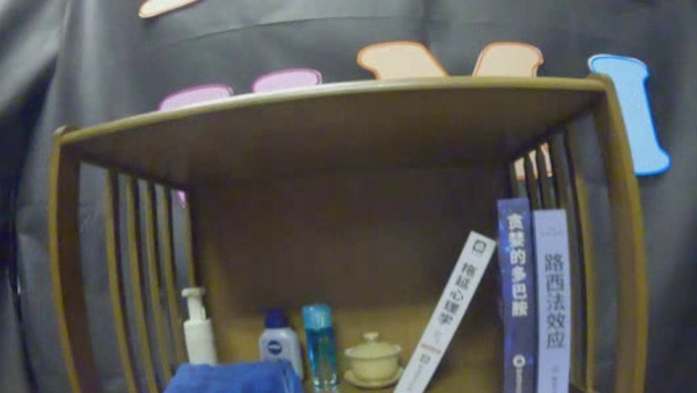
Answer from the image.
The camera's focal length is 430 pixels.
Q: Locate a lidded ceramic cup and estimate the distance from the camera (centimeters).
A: (373,359), 54.5 centimeters
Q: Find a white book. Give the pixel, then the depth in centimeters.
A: (445,316), 48.7 centimeters
